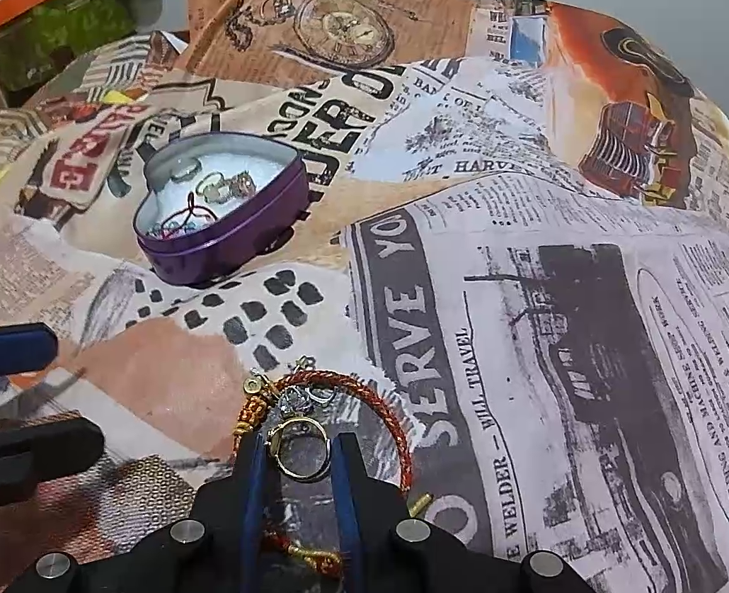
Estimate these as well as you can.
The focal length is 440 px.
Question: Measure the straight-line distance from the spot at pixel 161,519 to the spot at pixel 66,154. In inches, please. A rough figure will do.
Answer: 12 inches

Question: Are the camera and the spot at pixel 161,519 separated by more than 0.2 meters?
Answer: No

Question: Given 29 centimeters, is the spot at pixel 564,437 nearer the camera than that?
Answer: Yes

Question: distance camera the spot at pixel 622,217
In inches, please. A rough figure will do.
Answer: 9 inches

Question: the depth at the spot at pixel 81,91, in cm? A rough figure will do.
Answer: 78 centimeters

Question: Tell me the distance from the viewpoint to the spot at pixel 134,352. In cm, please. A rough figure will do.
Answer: 15 centimeters

